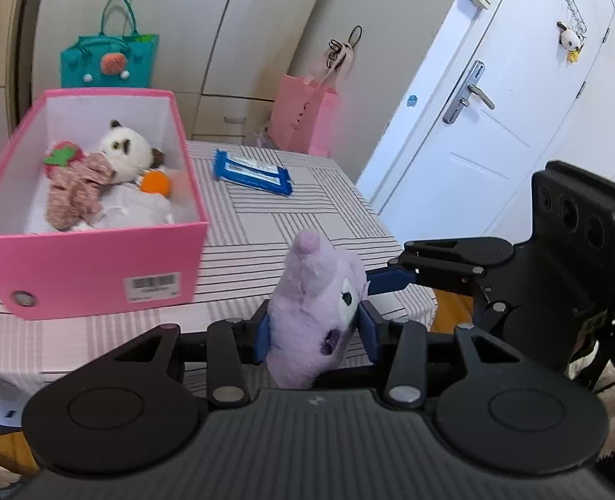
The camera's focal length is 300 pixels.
Q: Which object lies further away from the lens, point (469, 188) or point (130, 292)?
(A) point (469, 188)
(B) point (130, 292)
A: (A) point (469, 188)
Q: Is the camera closer to point (162, 370) than to point (100, 133)?
(A) No
(B) Yes
A: (B) Yes
Q: I need to know: is point (303, 69) over 50 centimetres from the camera?
(A) Yes
(B) No
A: (A) Yes
Q: whats closer to the camera point (127, 194) or point (358, 119)
(A) point (358, 119)
(B) point (127, 194)
A: (B) point (127, 194)
Q: distance from point (130, 292) to point (100, 133)?
(A) 52.1 centimetres
(B) 28.1 centimetres
A: (B) 28.1 centimetres
